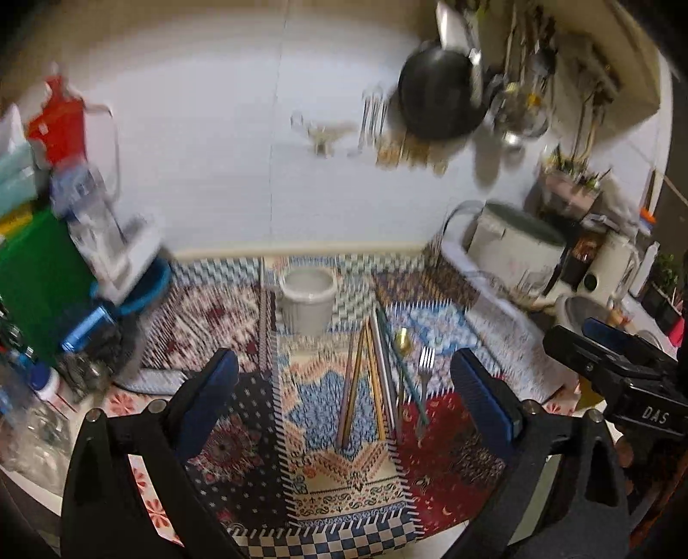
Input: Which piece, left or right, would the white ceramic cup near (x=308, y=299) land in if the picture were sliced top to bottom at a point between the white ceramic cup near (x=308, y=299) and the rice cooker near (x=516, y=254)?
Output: Left
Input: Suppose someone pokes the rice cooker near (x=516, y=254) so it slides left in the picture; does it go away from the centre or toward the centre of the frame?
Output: Toward the centre
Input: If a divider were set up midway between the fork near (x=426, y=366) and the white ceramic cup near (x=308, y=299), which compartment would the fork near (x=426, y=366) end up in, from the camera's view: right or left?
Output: Right
